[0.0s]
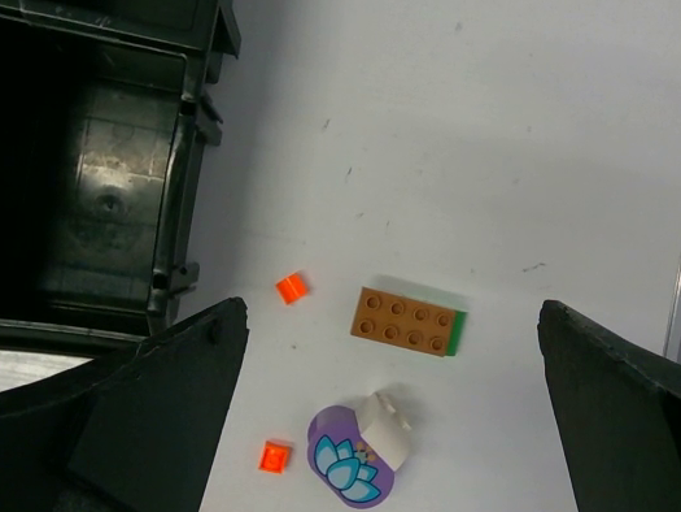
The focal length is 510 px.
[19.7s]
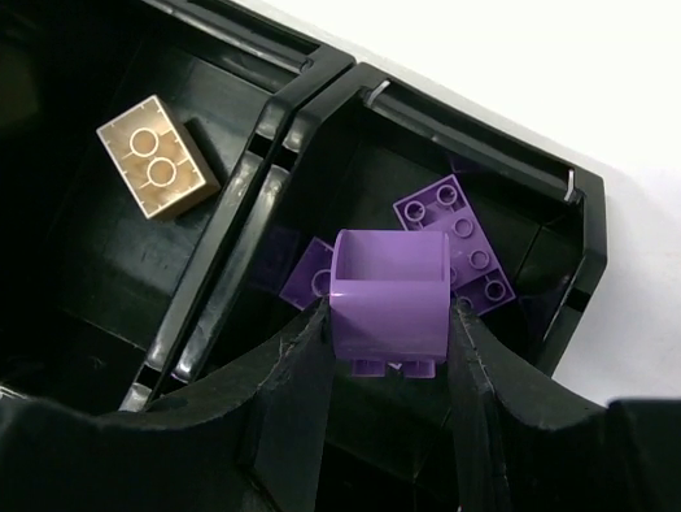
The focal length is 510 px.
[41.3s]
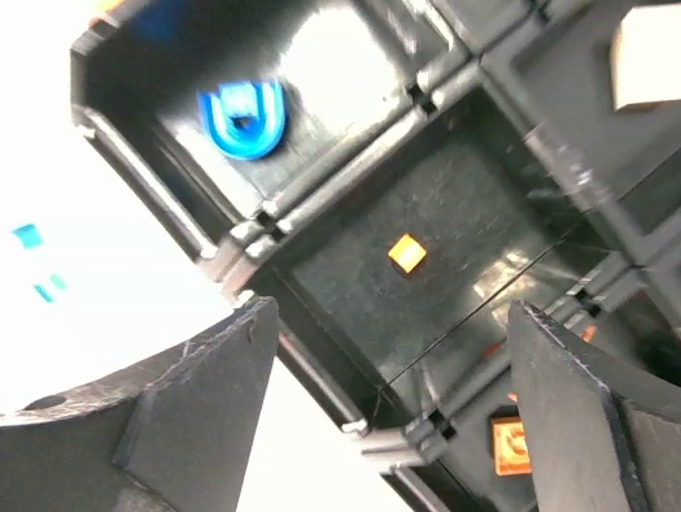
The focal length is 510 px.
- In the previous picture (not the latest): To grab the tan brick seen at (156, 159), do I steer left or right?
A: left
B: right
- A
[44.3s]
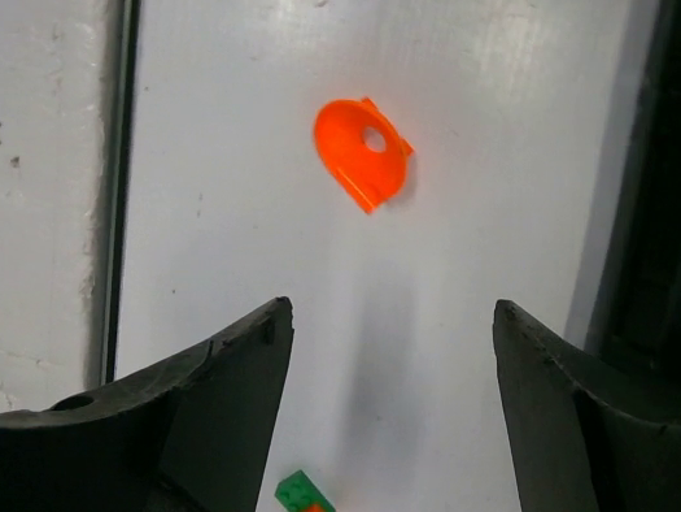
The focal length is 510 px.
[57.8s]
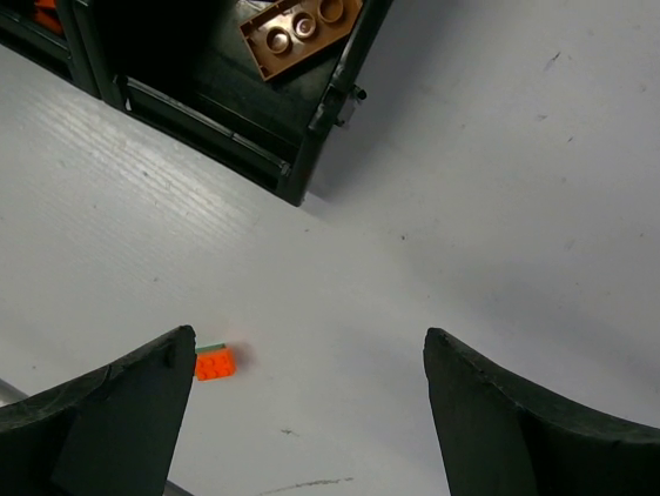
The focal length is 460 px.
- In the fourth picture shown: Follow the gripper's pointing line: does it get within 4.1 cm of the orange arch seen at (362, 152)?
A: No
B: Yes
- B
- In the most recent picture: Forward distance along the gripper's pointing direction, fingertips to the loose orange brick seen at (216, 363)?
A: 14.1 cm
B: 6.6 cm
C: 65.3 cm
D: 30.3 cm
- B
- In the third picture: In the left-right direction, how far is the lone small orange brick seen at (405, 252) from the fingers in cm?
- 0.3 cm to the right
